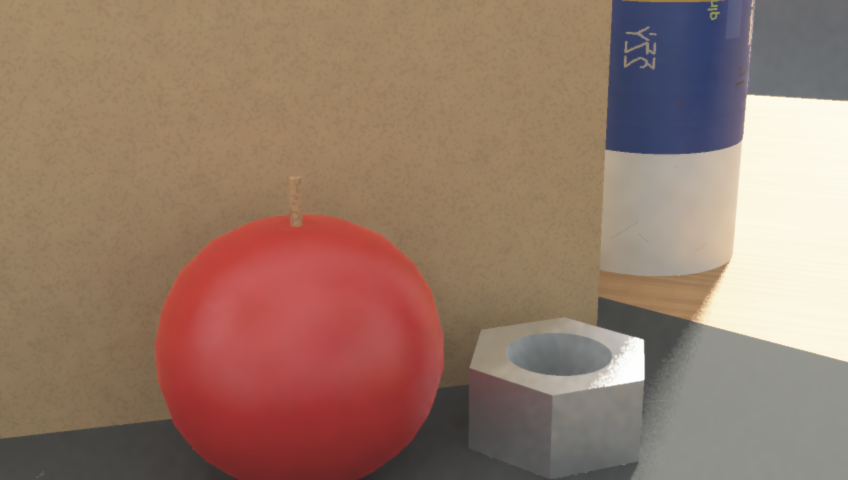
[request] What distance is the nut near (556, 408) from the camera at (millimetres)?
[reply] 261
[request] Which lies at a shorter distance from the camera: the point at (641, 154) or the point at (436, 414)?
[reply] point at (436, 414)
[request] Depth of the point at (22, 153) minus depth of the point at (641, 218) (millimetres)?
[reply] -118
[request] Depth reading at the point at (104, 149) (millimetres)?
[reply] 271
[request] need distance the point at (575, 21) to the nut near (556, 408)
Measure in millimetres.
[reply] 92
